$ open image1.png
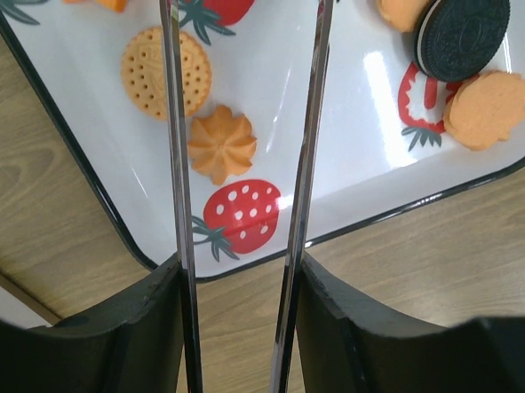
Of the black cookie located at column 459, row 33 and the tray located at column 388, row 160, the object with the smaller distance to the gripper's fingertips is the tray.
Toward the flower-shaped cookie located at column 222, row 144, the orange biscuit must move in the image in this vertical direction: down.
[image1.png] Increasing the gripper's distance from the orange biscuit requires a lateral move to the right.
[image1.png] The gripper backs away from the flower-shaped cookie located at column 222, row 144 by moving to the right.
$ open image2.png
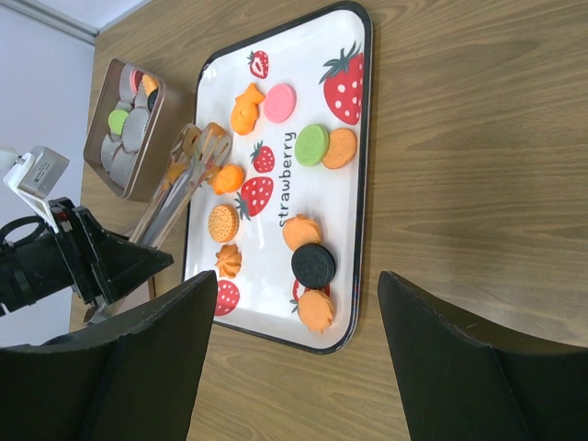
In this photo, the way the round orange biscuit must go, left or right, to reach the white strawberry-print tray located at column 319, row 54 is right.
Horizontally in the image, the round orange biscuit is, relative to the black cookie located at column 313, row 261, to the left.
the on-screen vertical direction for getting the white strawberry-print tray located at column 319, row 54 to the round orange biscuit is down
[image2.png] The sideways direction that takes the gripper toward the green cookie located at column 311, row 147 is right.
